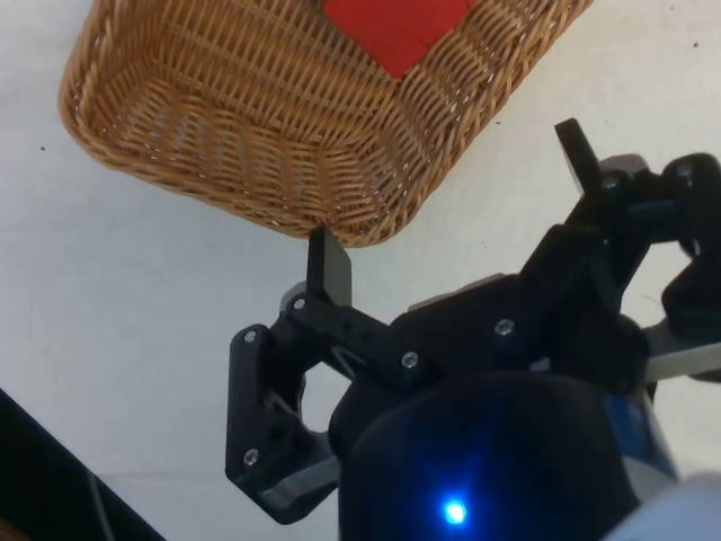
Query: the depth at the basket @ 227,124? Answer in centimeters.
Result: Its depth is about 38.8 centimeters.
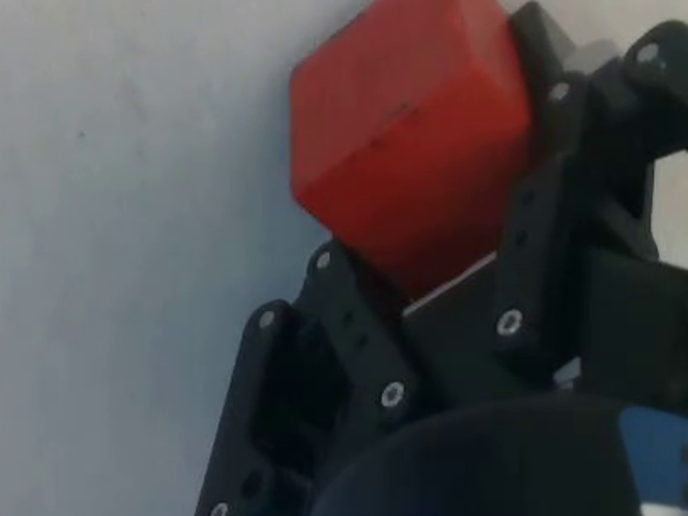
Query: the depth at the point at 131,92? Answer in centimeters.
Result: Its depth is about 26.2 centimeters.
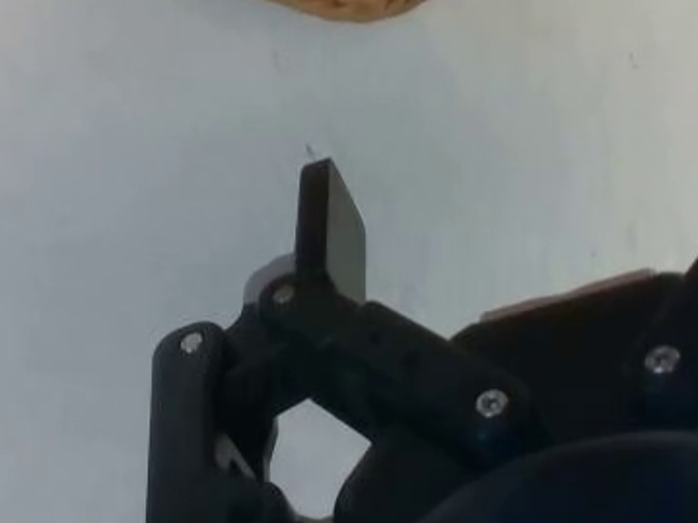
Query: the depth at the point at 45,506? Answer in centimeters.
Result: Its depth is about 61.7 centimeters.
